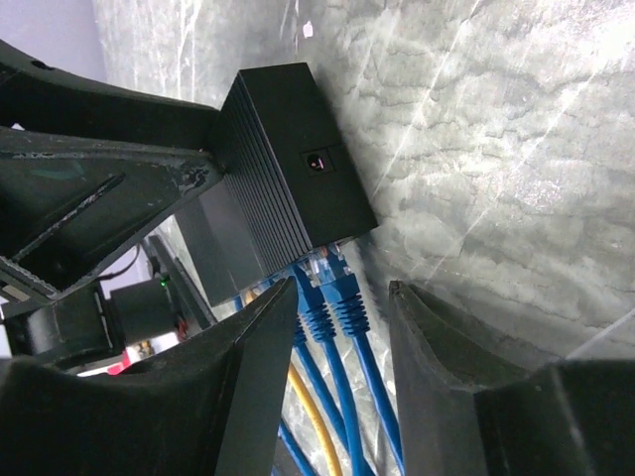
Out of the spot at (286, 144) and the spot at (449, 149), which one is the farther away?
The spot at (286, 144).
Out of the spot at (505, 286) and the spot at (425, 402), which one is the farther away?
The spot at (505, 286).
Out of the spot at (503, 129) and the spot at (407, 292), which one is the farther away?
The spot at (407, 292).
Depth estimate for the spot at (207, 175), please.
~180 mm.
